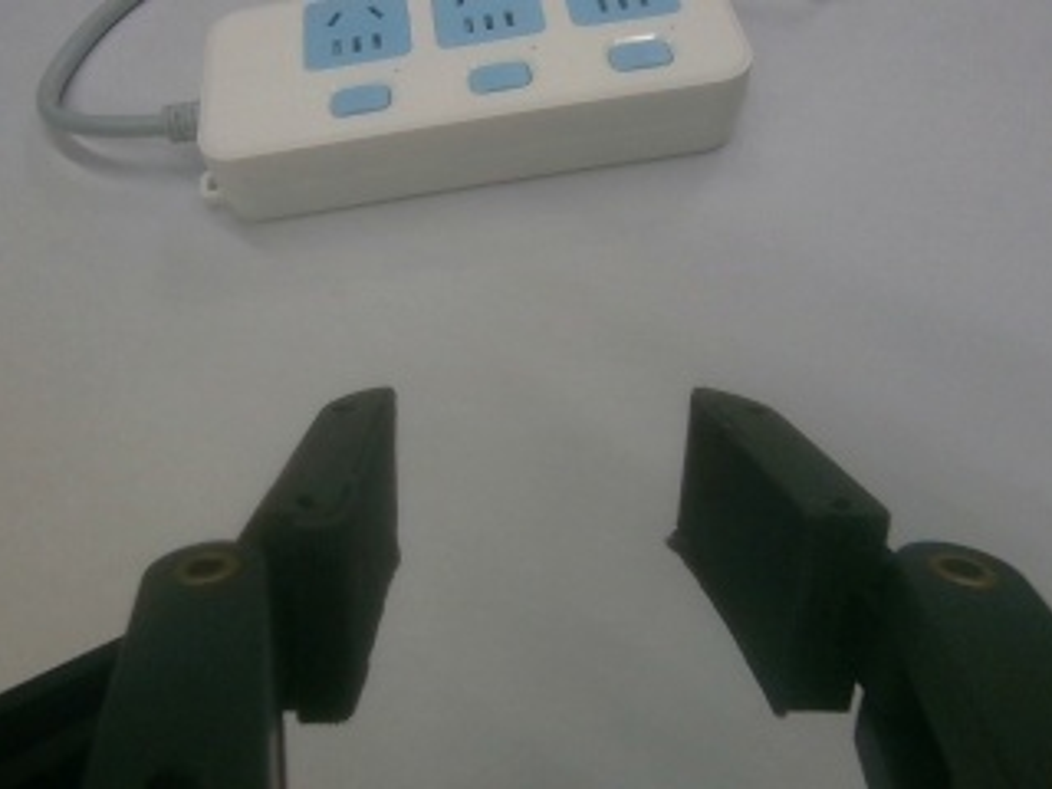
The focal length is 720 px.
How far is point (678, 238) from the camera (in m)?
0.218
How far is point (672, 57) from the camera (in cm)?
21.1
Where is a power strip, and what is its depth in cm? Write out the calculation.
Location: (379, 100)
Endpoints: (202, 116), (747, 75)
Apparent span = √((747 - 202)² + (116 - 75)²) = 547 px
True span ≈ 16.3 cm
Distance from the camera = focal length · true span / apparent span = 720 · 16.3 / 547 = 21.5 cm
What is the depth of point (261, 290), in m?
0.223
